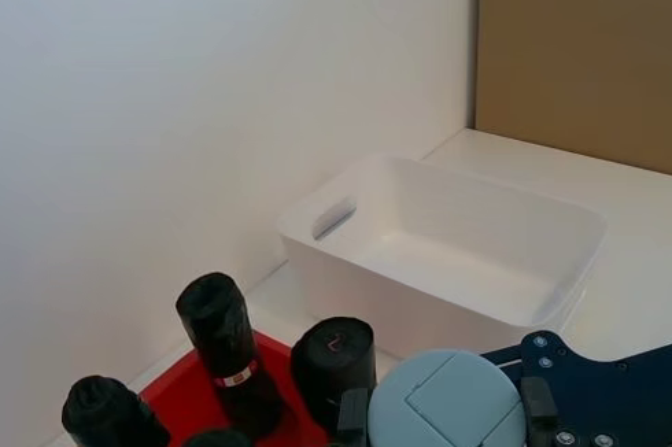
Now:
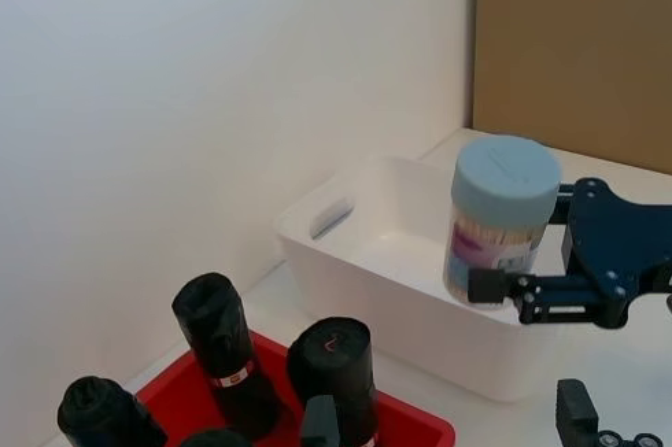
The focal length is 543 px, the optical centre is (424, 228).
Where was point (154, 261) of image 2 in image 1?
[157, 261]
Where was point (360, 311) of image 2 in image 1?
[363, 311]
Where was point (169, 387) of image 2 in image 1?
[172, 386]
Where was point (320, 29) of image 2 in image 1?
[323, 30]
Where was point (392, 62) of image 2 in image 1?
[395, 63]
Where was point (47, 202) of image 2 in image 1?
[51, 201]
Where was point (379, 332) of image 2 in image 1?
[381, 332]
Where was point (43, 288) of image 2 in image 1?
[47, 288]
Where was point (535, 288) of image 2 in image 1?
moved
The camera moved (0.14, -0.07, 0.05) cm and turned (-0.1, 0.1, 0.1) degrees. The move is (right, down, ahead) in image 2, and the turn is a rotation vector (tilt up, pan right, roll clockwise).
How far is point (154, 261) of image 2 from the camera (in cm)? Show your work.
Same point in image 1: (157, 261)
Lens distortion: small
Without the rotation = (157, 261) rotated by (0.1, -0.1, -0.1) degrees = (156, 261)
Shift in x = 156 − 154 = 2 px, too small to triangulate
Depth ≈ 51.6 cm
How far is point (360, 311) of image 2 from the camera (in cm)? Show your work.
Same point in image 1: (363, 311)
Lens distortion: small
Without the rotation = (363, 311) rotated by (0.1, -0.1, -0.1) degrees = (362, 310)
Shift in x = 362 − 360 = 2 px, too small to triangulate
Depth ≈ 52.4 cm
